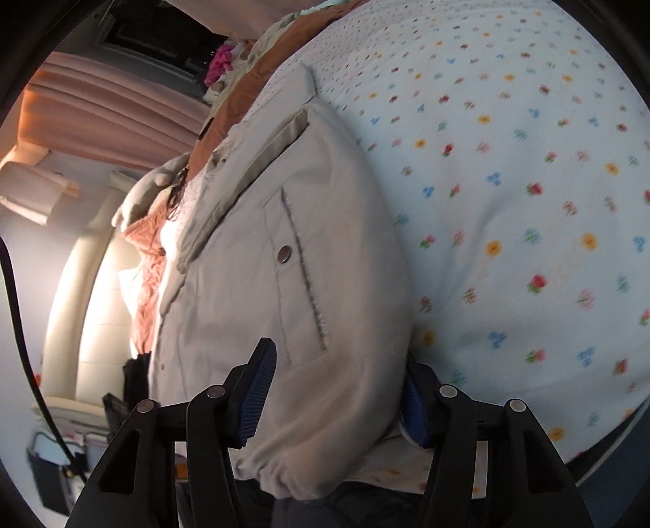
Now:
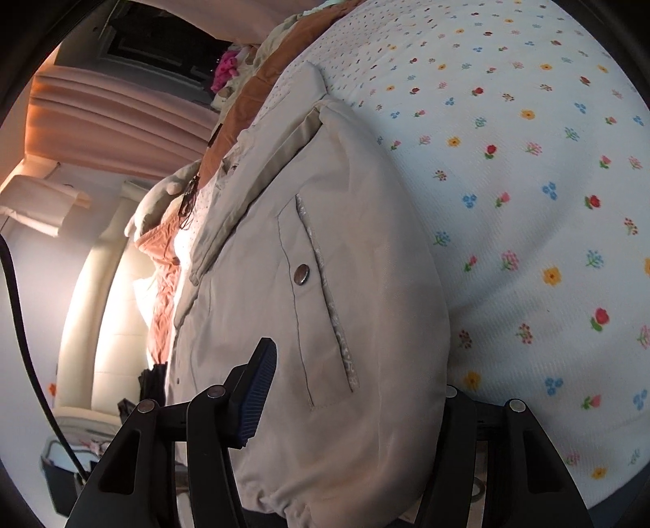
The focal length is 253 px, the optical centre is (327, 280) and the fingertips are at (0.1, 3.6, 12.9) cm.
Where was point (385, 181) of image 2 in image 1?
[357, 177]
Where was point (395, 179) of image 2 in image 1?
[369, 175]
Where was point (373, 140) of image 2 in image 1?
[352, 142]
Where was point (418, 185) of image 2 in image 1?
[387, 180]
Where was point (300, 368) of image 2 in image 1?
[280, 334]
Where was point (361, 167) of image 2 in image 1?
[341, 165]
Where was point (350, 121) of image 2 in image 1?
[334, 125]
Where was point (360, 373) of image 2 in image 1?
[332, 334]
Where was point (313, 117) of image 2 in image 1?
[301, 117]
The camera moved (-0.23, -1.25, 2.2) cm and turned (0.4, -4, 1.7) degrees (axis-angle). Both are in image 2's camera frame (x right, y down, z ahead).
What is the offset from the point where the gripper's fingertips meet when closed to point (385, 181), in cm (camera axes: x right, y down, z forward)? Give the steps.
In image 1: (357, 177)
Lens distortion: too large to triangulate
Depth ≈ 11.2 cm
Right of the camera ≈ 2.8 cm
Down from the camera ≈ -4.7 cm
Offset = (right, down, depth) - fingertips = (2.8, -4.7, 11.2) - (0.1, 3.6, 12.9) = (2.7, -8.3, -1.7) cm
Is that point where the fingertips would close? no
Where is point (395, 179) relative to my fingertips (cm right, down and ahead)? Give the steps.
In image 1: (369, 175)
Lens distortion: too large to triangulate
Depth ≈ 11.4 cm
Right of the camera ≈ 3.4 cm
Down from the camera ≈ -5.0 cm
Offset = (right, down, depth) - fingertips = (3.4, -5.0, 11.4) - (0.1, 3.6, 12.9) = (3.3, -8.6, -1.5) cm
Is that point where the fingertips would close? no
